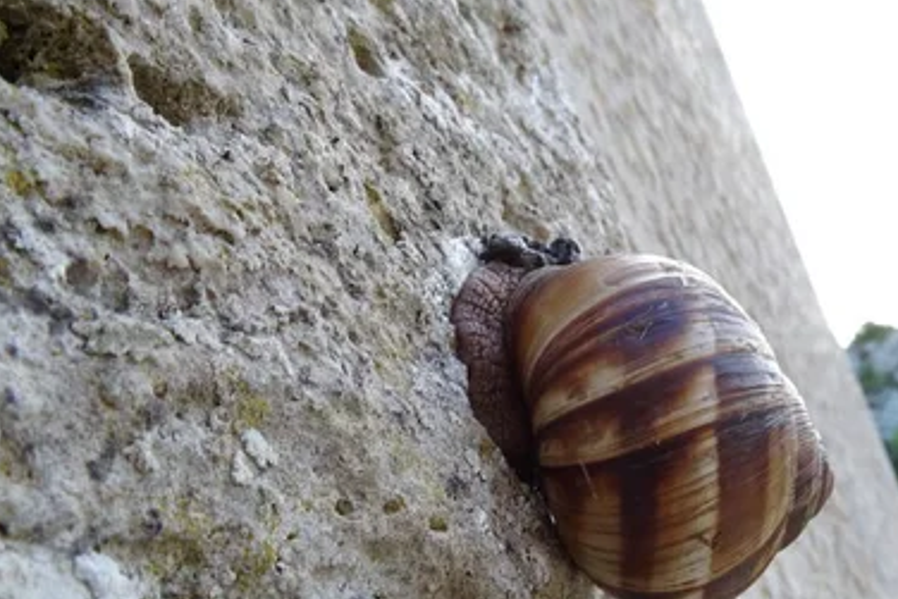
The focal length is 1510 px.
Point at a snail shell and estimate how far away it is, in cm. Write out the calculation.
Pixel: (646, 423)
Opposite edges: (493, 266), (770, 557)
Span in the image = sqrt((770 - 493)^2 + (557 - 266)^2) = 402 px
Actual span ≈ 4.0 cm
Distance from the camera = focal length * actual span / span in the image = 1510 * 4.0 / 402 = 15.0 cm
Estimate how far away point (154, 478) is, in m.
0.148
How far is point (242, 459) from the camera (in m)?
0.148
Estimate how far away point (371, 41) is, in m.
0.153
